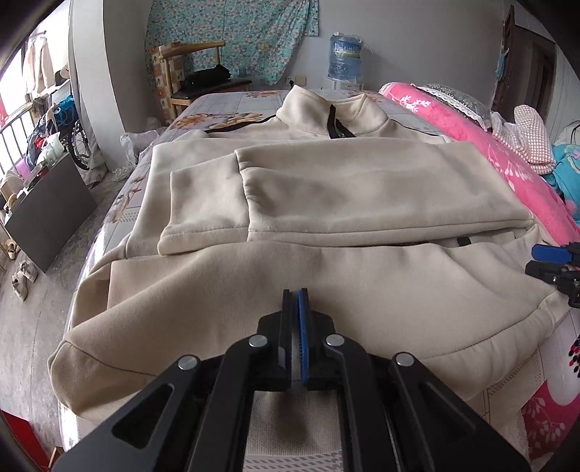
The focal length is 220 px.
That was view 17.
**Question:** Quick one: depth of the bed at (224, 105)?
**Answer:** 43.1 centimeters from the camera.

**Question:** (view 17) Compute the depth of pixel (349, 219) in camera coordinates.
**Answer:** It's about 15.2 centimeters away.

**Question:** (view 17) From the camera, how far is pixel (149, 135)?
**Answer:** The depth is 110.1 centimeters.

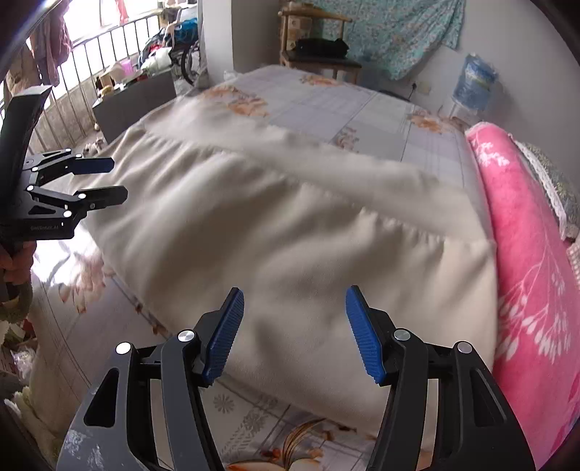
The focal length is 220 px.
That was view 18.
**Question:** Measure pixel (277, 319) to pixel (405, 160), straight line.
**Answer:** Somewhere around 27.0 centimeters.

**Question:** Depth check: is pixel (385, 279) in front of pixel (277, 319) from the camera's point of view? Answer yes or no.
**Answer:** No

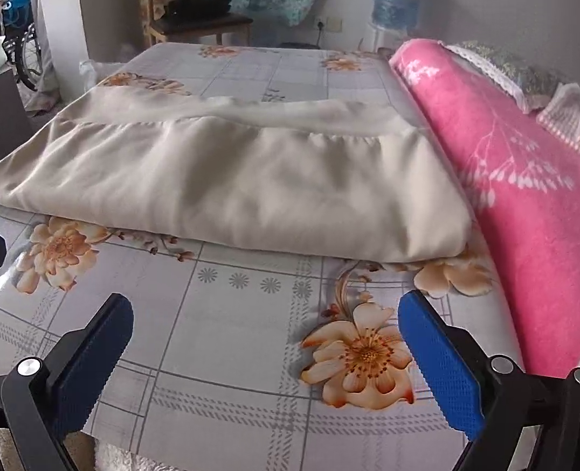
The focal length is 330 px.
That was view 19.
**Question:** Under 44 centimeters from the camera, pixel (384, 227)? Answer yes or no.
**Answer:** Yes

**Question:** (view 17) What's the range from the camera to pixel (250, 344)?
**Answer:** Maybe 7.9 centimeters.

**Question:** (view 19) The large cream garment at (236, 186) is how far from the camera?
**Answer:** Maybe 27.9 centimeters.

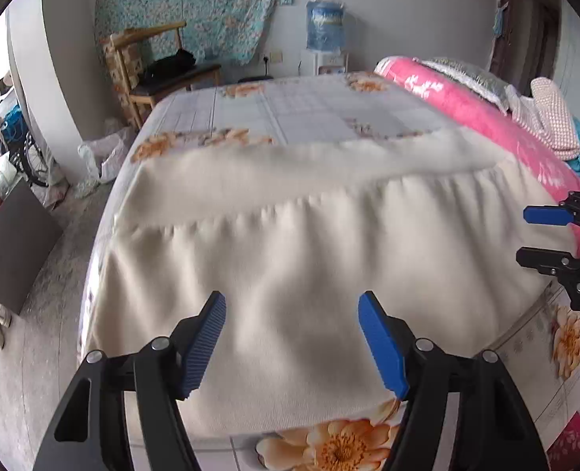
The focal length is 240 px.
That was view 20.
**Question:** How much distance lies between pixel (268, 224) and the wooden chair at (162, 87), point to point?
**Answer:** Roughly 103.5 centimeters.

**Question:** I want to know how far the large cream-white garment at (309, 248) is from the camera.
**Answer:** About 15.0 centimeters.

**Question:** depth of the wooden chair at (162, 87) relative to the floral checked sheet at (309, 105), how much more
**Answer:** Approximately 42.6 centimeters.

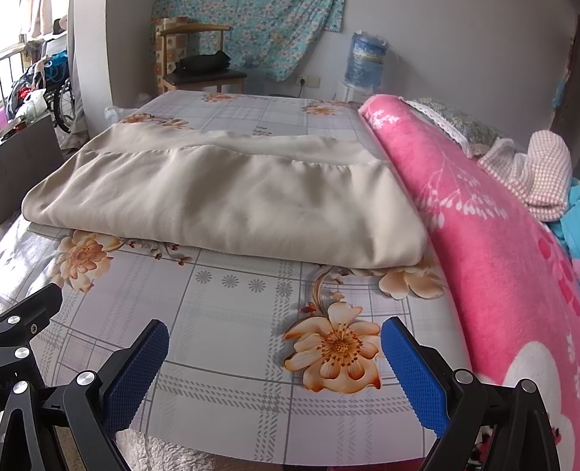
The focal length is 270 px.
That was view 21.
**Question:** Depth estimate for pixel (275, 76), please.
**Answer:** Close to 164.3 centimeters.

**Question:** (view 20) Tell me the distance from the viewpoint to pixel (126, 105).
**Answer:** Around 115.7 centimeters.

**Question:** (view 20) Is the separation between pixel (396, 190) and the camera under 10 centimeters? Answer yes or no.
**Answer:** No

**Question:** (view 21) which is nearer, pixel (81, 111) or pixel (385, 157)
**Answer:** It's pixel (385, 157).

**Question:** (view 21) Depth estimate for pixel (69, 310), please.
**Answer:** About 17.5 centimeters.

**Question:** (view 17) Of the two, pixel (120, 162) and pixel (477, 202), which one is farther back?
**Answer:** Pixel (120, 162) lies farther out.

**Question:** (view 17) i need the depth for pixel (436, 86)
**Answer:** Around 49.8 centimeters.

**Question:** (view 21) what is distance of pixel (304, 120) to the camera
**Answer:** Maybe 55.5 centimeters.

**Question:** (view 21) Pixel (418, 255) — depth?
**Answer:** The depth is 23.7 centimeters.

